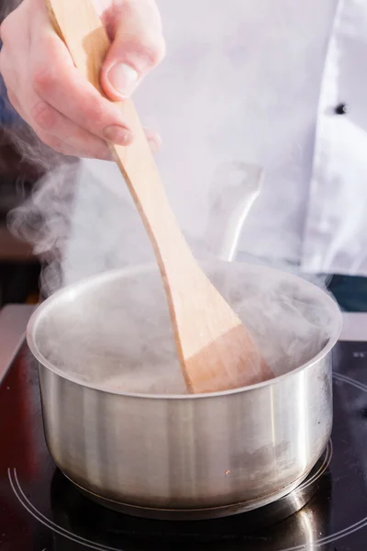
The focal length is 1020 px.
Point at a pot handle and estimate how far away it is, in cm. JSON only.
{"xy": [231, 207], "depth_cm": 69.7}
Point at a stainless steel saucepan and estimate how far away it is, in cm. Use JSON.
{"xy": [154, 410], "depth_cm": 53.2}
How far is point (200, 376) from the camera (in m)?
0.610
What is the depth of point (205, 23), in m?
0.775
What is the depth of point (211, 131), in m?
0.810
